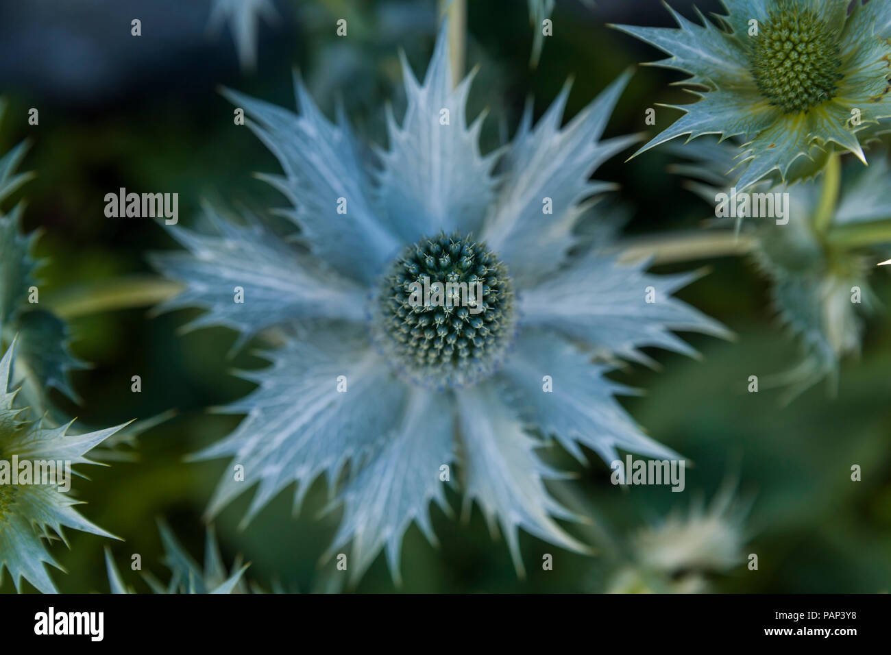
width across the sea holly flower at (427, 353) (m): 0.075
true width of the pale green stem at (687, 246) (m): 0.004
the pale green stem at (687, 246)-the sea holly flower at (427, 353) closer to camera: sea holly flower
